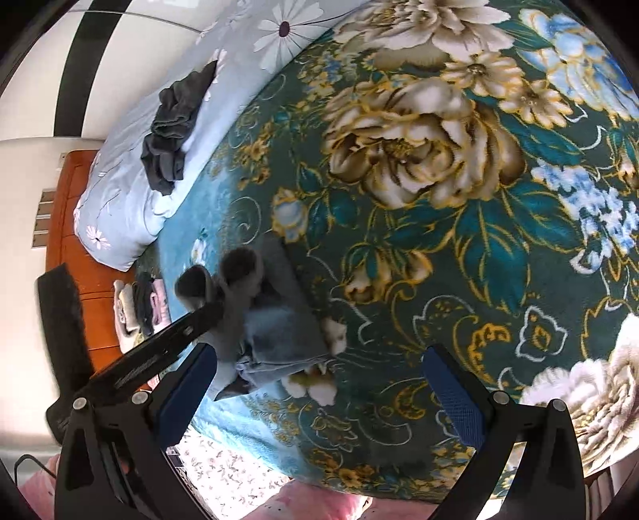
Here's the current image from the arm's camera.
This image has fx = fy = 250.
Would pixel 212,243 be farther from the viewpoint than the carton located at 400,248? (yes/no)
Carton not found
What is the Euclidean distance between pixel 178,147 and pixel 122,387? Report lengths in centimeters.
58.0
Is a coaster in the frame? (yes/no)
No
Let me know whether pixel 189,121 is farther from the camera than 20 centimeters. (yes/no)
Yes
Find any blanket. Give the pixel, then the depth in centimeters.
439,223, 20.5 centimeters
